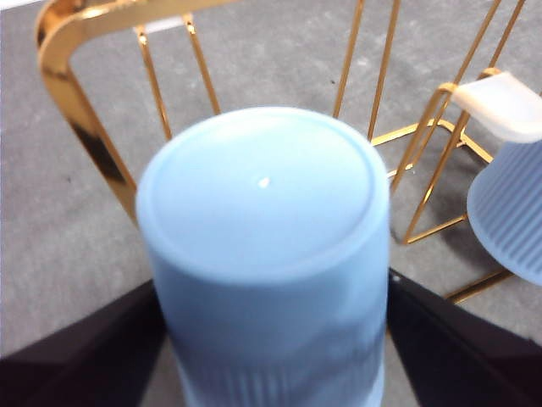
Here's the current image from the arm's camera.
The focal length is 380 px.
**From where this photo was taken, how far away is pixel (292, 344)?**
8.1cm.

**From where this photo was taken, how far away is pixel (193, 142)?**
9.5cm.

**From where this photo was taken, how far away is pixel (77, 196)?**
27.6cm.

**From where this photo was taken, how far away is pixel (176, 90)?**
34.1cm.

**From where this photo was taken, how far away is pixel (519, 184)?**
16.9cm.

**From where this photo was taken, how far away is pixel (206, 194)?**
8.4cm.

